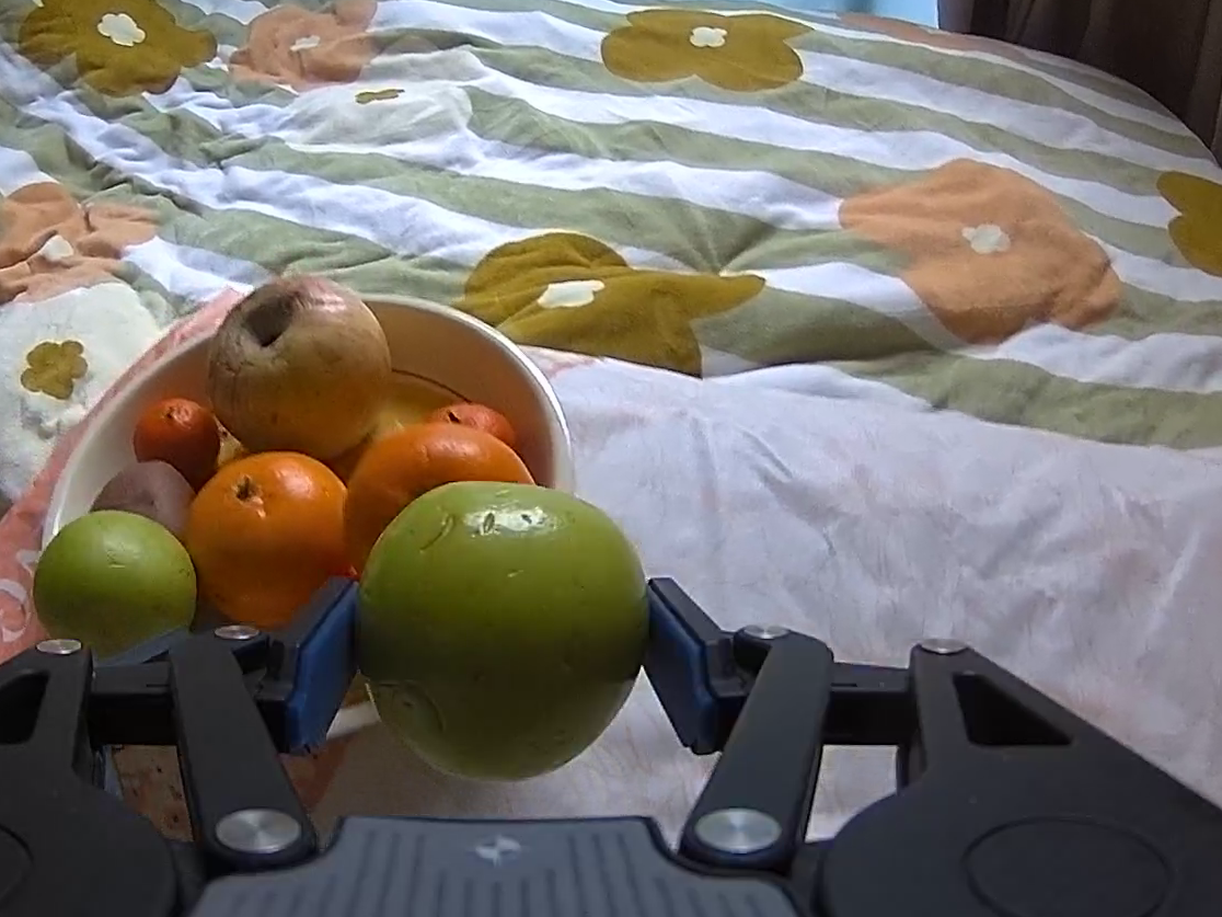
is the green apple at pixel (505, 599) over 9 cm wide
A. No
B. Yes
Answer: A
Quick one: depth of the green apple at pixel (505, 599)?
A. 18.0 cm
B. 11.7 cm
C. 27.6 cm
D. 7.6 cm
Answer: B
